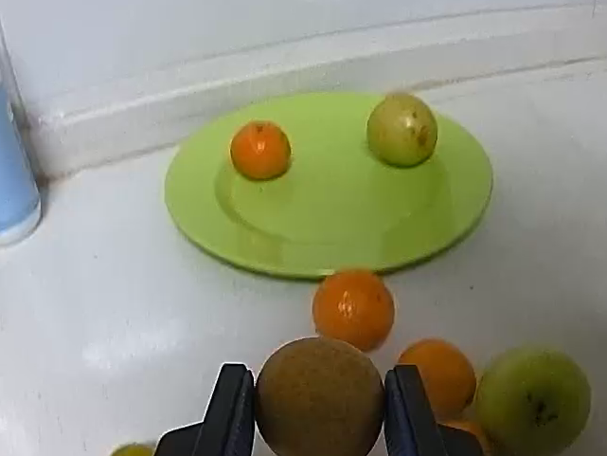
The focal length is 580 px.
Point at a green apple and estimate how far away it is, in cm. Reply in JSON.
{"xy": [532, 399], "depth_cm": 21.3}
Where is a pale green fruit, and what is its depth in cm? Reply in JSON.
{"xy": [401, 130], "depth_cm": 38.5}
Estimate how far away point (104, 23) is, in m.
0.402
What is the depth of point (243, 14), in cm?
44.2
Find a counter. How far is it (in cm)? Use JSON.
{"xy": [40, 404], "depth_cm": 26.8}
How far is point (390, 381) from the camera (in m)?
0.115
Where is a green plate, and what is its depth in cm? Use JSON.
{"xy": [325, 243], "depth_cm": 34.8}
